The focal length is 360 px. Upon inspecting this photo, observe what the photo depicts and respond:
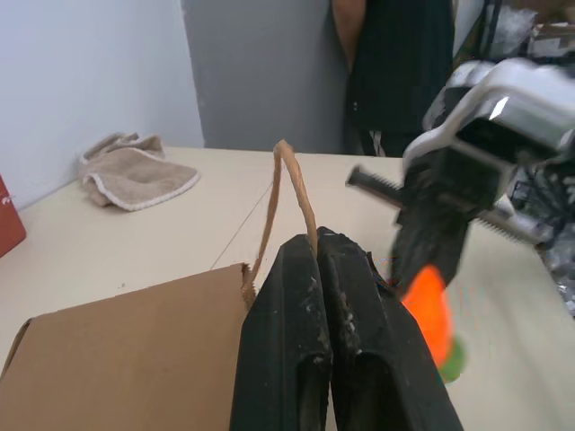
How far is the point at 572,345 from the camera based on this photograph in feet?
0.997

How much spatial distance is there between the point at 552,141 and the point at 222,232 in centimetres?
40.3

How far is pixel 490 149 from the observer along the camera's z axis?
6.71 inches

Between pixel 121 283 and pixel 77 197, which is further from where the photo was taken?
pixel 77 197

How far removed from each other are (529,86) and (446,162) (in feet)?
0.162

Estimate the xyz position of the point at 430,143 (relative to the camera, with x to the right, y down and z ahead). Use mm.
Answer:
(78, -40, 191)

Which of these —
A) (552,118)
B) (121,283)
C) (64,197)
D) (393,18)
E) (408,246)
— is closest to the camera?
(552,118)

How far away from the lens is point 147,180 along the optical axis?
625 millimetres

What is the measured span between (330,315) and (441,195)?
0.139m

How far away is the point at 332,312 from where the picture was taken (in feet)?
0.208

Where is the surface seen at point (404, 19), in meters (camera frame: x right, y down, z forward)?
(0.285, -0.481, 0.846)

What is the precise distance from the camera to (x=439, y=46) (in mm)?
882

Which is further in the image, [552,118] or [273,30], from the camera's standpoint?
[273,30]

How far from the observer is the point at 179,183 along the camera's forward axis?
0.619m

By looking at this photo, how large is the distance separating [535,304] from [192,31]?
93.5 centimetres

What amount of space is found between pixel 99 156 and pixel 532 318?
2.245 feet

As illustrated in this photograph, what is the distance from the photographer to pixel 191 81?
952 mm

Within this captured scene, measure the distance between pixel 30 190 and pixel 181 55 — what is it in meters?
0.514

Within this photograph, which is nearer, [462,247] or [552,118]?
[552,118]

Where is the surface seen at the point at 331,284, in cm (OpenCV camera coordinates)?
(0.9, 1.3, 6.7)

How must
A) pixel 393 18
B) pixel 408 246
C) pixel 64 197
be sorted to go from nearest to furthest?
pixel 408 246 → pixel 64 197 → pixel 393 18

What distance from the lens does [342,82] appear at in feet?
3.049

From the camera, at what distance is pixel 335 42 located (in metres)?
0.890
